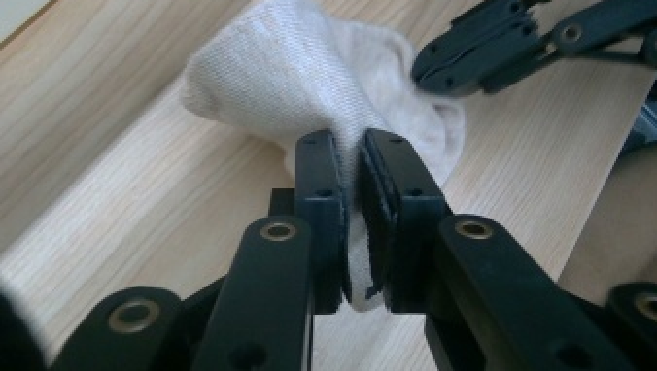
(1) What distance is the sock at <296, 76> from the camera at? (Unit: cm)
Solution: Around 9cm.
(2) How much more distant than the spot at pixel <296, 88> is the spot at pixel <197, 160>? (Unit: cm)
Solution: Around 5cm.
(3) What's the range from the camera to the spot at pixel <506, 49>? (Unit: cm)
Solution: Around 13cm.
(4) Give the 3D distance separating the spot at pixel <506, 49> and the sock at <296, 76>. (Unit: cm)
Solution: Around 7cm.
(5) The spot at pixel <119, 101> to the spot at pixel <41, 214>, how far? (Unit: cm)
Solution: Around 4cm.
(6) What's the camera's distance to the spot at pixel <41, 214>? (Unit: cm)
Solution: Around 13cm.
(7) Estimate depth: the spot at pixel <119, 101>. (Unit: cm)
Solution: Around 14cm.
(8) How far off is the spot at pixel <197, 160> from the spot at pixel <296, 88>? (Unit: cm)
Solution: Around 6cm.
